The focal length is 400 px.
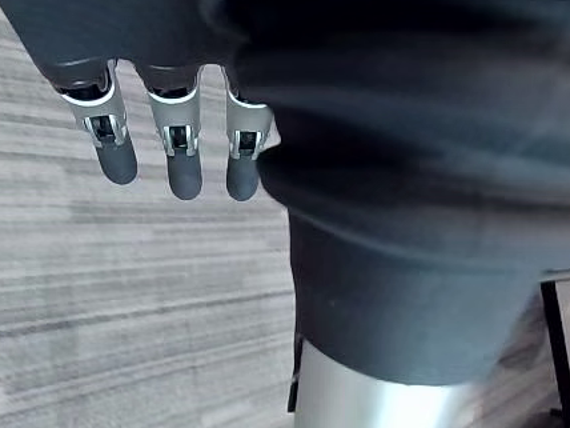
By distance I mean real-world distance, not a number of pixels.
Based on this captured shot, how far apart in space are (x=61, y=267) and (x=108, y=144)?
47.3 cm

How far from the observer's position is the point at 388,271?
0.201 ft

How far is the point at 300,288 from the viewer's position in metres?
0.078

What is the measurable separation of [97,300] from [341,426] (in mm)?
569

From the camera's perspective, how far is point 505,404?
125.7 centimetres

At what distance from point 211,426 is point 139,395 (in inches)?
5.36

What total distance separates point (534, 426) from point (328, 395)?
65.06 inches

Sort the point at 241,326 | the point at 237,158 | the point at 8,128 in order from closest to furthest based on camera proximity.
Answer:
1. the point at 237,158
2. the point at 8,128
3. the point at 241,326

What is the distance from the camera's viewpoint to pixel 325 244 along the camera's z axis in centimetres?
6.6

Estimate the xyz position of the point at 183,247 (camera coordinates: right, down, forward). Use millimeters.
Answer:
(-172, 56, 662)

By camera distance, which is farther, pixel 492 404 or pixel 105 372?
pixel 492 404

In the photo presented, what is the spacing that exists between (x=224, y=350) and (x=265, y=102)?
2.187 feet

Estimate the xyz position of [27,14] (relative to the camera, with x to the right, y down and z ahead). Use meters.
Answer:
(-0.042, -0.032, 0.065)

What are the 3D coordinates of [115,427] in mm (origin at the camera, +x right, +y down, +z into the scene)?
(-248, 311, 551)

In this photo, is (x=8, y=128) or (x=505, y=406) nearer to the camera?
(x=8, y=128)

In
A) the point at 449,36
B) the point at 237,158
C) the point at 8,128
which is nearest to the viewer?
the point at 449,36

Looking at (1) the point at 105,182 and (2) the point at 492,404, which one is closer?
(1) the point at 105,182

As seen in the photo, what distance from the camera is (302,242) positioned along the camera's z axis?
2.83 inches

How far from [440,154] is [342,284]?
0.025m

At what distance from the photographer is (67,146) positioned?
0.571m

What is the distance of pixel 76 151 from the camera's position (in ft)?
1.896

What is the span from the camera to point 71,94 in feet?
0.371

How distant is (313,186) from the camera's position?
6.3cm
